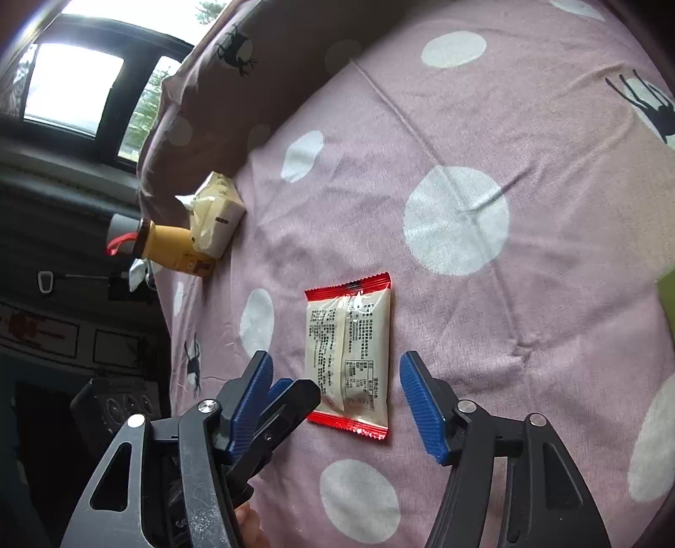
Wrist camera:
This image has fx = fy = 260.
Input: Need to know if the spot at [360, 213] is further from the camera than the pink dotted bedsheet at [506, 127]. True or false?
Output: True
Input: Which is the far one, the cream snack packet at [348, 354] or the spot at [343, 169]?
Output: The spot at [343, 169]
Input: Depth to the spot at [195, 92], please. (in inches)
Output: Roughly 12.1 in
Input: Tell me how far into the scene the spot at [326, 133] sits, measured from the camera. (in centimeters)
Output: Roughly 23.7 cm
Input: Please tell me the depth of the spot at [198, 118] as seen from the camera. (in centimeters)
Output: Roughly 34.6 cm
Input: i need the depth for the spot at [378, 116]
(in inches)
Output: Roughly 7.4 in
